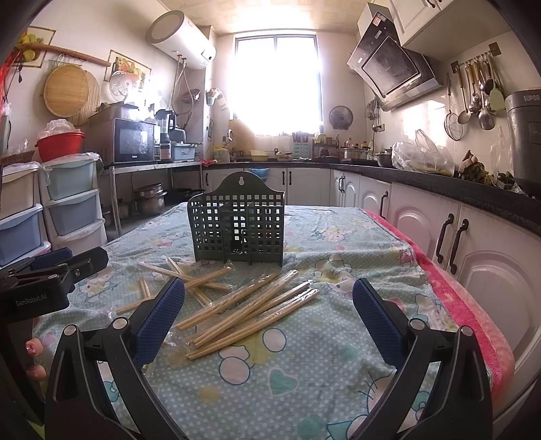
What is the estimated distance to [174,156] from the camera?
60.91 inches

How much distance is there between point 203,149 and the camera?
2152mm

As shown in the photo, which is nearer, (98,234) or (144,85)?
(98,234)

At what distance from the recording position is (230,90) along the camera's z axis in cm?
222.9

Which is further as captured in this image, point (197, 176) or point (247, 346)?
point (197, 176)

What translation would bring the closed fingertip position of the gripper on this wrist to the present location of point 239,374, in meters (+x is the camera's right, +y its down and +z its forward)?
(-0.028, 0.103, 0.023)

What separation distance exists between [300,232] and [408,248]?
0.271 meters

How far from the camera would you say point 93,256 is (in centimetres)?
11.7

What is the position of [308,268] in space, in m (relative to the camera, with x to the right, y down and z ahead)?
(0.071, 0.080, 0.356)

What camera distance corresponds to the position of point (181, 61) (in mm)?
1524

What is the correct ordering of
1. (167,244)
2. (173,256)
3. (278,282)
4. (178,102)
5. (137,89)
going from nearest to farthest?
1. (278,282)
2. (173,256)
3. (167,244)
4. (137,89)
5. (178,102)

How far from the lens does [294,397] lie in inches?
5.01

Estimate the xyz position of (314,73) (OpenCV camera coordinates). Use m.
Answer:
(0.591, -1.920, 2.134)

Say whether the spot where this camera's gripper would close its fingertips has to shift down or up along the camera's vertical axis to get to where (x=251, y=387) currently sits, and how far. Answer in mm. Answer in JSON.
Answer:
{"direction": "down", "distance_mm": 107}

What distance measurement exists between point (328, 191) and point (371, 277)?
167.8 centimetres

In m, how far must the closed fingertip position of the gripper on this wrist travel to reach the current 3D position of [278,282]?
0.170

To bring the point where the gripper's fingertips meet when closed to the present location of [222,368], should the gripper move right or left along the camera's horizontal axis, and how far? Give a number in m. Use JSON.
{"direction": "left", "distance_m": 0.045}

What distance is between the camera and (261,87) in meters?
2.266

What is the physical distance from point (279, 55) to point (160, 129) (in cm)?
199.9

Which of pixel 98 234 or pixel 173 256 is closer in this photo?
pixel 173 256

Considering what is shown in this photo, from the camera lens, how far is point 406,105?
1.180m

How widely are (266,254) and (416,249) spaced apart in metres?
0.333

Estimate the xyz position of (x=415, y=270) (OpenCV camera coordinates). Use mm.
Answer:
(274, 89, 310)

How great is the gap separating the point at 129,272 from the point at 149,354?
0.335m

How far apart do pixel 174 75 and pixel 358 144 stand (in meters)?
2.265

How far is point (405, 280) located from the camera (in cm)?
28.6

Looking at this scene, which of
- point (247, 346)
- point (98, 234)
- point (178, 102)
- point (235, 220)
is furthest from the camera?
point (178, 102)
